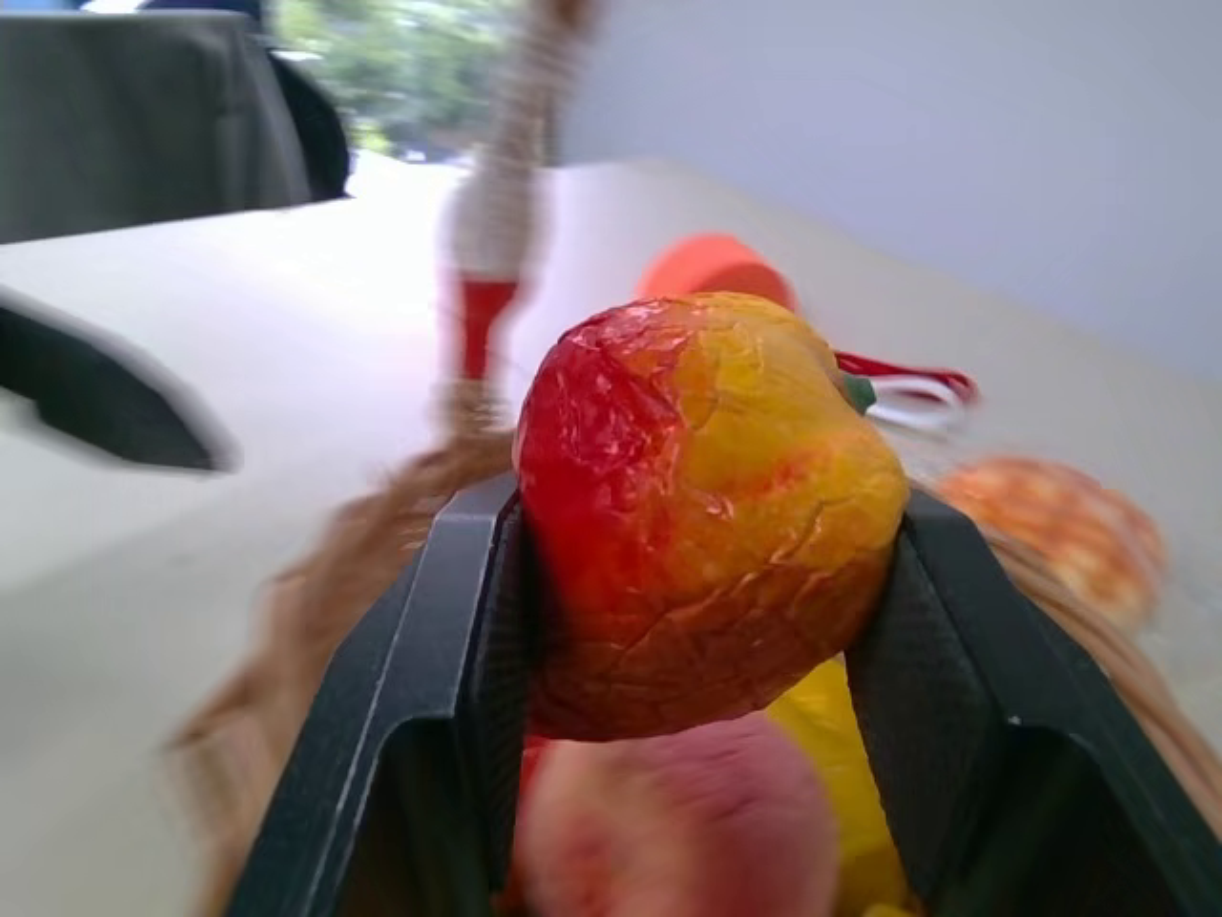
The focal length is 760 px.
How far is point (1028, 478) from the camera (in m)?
0.35
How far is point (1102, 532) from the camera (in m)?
0.32
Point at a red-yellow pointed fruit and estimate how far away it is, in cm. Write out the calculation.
Pixel: (709, 516)
Edges: (526, 520), (906, 503)
Size in pixels = √((906 - 526)² + (520 - 503)²) = 380 px
Real size ≈ 3.9 cm
Depth = focal length × real size / size in pixels = 760 × 3.9 / 380 = 7.8 cm
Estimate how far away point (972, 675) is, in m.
0.06
